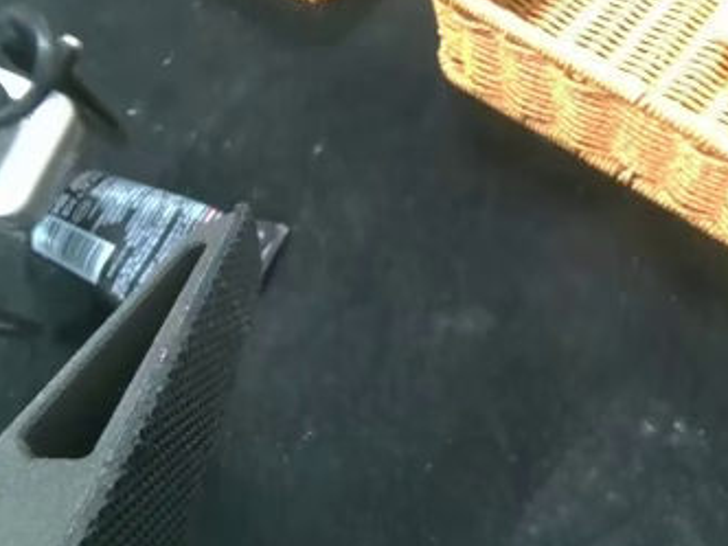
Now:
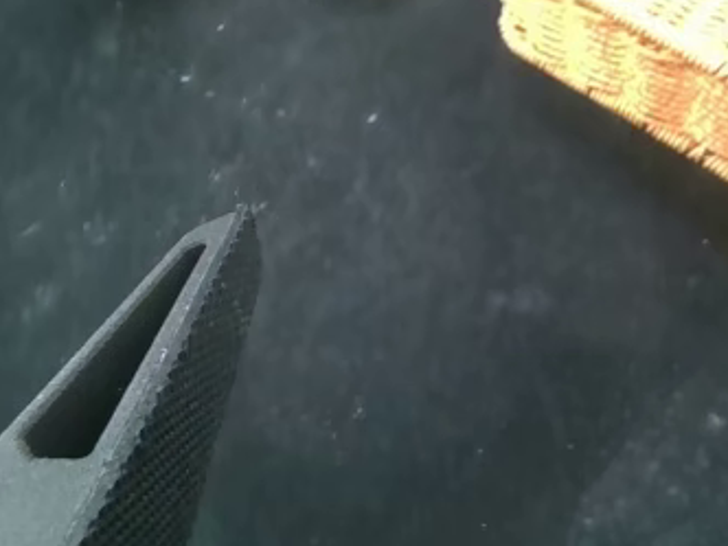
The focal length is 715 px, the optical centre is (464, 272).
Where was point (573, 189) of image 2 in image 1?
[511, 213]
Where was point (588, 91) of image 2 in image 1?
[523, 119]
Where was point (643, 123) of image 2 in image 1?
[576, 150]
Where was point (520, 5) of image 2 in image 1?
[456, 39]
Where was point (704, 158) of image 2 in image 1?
[632, 181]
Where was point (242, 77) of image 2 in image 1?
[188, 111]
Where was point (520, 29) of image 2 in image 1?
[458, 61]
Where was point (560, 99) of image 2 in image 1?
[497, 128]
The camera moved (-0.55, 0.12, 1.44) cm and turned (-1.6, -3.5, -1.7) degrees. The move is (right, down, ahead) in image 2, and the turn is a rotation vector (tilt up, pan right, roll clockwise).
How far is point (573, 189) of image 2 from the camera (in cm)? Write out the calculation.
Match in image 1: (511, 213)
Lens distortion: small
Without the rotation = (511, 213) rotated by (1.6, 3.5, 1.7) degrees = (557, 195)
Shift in x = 557 − 573 = -16 px
Pixels from centre = 557 − 464 = 93 px
Depth = (focal length × move right − pixels from centre × move ahead) ÷ shift = (715 × (-0.55) − 93 × 1.44) ÷ (-16) = (-393.25 − 133.92) ÷ (-16) = -527.17 ÷ (-16) = 32.9 cm
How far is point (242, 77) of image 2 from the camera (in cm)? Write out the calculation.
Match in image 1: (188, 111)
Lens distortion: small
Without the rotation = (188, 111) rotated by (1.6, 3.5, 1.7) degrees = (240, 86)
Shift in y = 86 − 77 = 9 px, too small to triangulate
Depth by eye ≈ 38.4 cm
